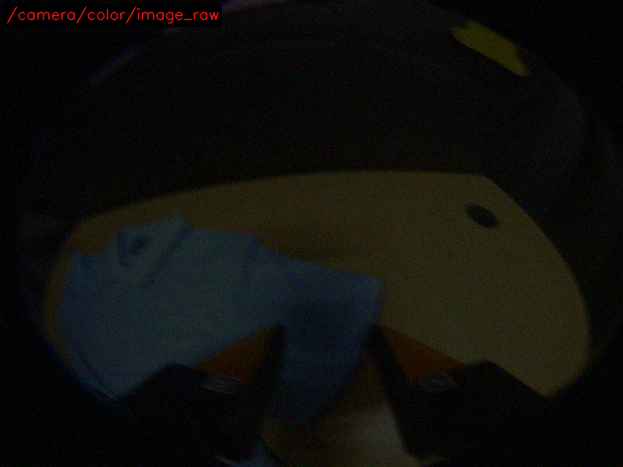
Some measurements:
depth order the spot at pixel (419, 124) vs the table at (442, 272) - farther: the spot at pixel (419, 124)
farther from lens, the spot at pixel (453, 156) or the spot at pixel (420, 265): the spot at pixel (453, 156)
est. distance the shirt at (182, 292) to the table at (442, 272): 0.261 meters
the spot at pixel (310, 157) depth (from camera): 0.299 meters
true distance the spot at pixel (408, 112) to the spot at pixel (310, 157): 0.167 meters
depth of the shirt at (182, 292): 0.177 meters
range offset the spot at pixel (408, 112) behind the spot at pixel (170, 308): 0.059 meters
